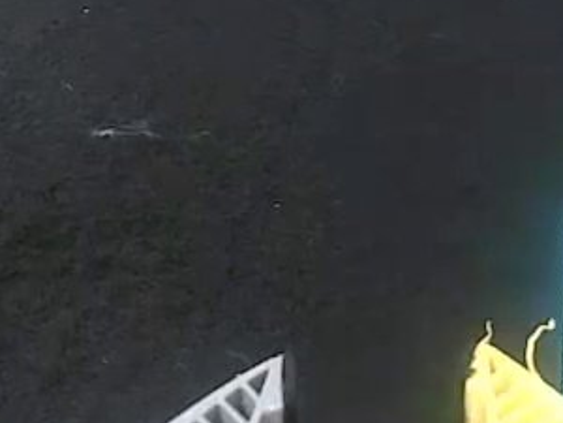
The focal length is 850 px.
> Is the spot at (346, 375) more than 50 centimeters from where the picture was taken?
No
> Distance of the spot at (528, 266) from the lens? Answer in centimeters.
Close to 26.5 centimeters.
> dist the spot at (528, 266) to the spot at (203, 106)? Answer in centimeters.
About 13.4 centimeters.
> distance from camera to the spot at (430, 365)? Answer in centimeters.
Around 24.1 centimeters.
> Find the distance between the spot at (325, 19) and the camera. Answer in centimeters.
I'd say 36.4 centimeters.
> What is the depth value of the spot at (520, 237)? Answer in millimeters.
It's 273 millimeters away.
